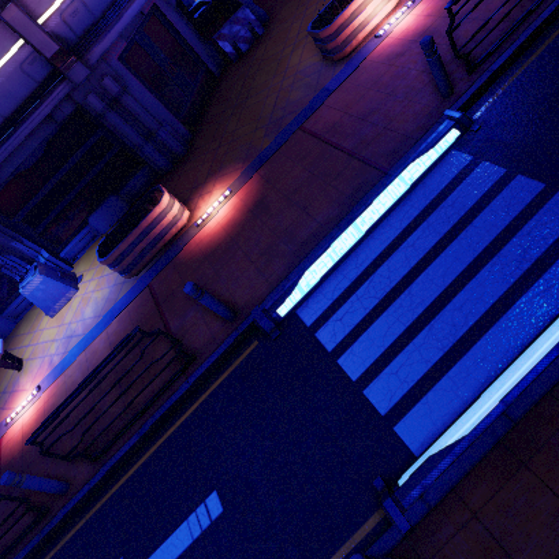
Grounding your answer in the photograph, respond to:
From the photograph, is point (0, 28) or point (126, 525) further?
point (0, 28)

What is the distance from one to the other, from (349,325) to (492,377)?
2.30 meters

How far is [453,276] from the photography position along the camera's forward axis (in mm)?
5779

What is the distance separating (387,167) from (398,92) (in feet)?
6.78

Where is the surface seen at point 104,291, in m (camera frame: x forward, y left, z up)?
(11.89, 4.34, -0.37)

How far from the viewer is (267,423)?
6478 mm

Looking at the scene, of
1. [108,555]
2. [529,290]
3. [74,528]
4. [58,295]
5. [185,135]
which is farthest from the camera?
[185,135]

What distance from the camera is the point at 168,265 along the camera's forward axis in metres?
10.6

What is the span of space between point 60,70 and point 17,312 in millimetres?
7156

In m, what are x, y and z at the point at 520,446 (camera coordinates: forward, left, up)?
(3.99, -2.41, -1.68)

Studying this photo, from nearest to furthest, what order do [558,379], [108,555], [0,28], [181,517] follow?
[558,379] < [181,517] < [108,555] < [0,28]

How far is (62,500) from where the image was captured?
8.24 m

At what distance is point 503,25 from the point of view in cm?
772

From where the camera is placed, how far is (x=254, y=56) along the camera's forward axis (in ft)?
47.7

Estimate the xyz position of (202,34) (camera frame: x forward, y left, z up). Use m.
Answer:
(19.66, 3.02, 10.18)

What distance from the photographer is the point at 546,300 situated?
4.78 metres

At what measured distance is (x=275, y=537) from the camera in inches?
212

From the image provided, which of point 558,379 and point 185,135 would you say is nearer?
point 558,379

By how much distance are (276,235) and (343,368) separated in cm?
335

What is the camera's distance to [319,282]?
7.36 meters

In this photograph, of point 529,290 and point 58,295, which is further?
point 58,295

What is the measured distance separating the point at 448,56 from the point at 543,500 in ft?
25.7

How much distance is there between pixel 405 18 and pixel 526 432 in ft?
31.5
